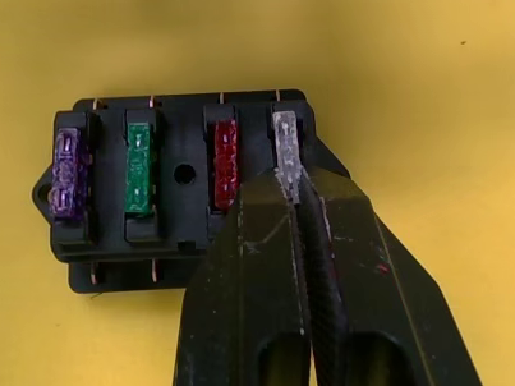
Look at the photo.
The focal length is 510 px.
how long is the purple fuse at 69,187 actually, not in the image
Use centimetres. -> I'd guess 2.1 centimetres.
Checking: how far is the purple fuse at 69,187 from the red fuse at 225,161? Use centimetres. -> ~3.6 centimetres
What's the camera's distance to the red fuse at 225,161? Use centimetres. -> About 11.9 centimetres from the camera.
